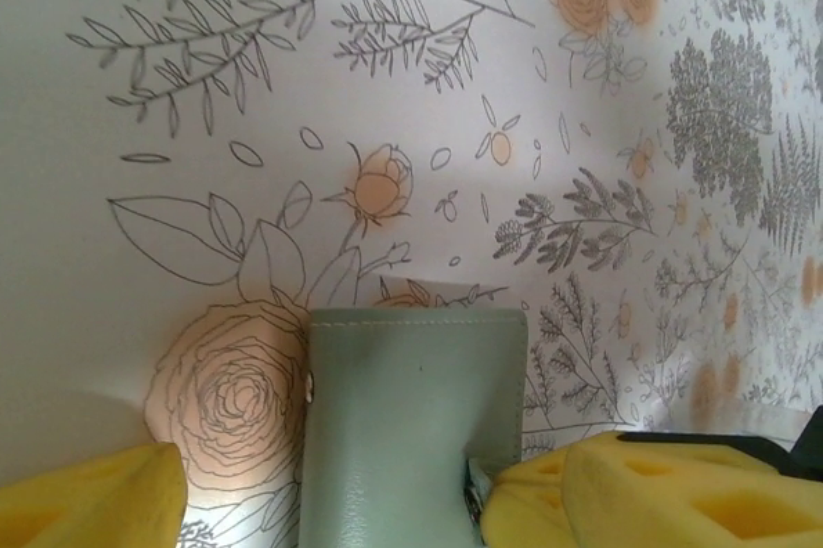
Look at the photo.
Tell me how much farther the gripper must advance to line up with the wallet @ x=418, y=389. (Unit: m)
0.029

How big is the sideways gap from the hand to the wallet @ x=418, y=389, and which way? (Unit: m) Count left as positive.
-0.006

